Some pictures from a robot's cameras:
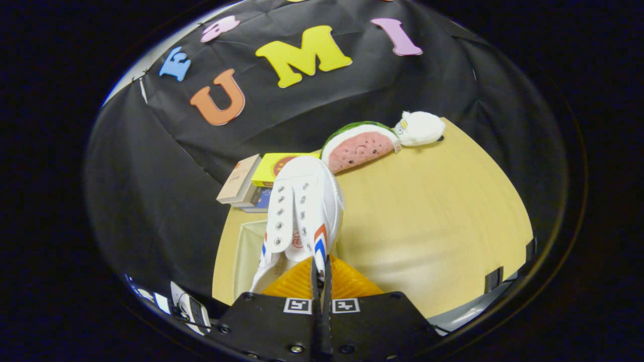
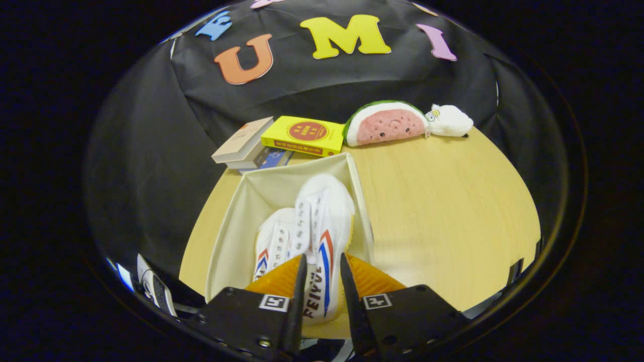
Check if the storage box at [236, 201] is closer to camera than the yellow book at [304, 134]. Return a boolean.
true
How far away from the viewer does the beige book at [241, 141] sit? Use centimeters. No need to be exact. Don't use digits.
forty-nine centimetres
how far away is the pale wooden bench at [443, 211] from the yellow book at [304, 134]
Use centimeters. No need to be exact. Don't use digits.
forty-six centimetres
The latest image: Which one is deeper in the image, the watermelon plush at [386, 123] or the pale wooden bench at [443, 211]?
the watermelon plush
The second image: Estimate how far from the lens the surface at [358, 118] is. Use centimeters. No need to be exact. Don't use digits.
forty-six centimetres
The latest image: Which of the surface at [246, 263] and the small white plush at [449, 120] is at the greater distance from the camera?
the small white plush at [449, 120]
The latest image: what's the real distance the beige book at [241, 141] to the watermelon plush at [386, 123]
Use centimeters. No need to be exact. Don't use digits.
forty-eight centimetres
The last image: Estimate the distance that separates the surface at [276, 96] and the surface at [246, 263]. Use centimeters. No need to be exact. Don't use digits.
seventy-eight centimetres
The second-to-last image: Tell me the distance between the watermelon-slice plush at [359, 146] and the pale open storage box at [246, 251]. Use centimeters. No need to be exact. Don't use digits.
forty-nine centimetres
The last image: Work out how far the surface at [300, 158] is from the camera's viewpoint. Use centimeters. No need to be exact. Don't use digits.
fifty-four centimetres
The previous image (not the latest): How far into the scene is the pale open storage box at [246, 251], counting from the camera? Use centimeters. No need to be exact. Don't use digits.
thirty-three centimetres
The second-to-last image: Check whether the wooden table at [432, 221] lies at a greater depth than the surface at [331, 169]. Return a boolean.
false
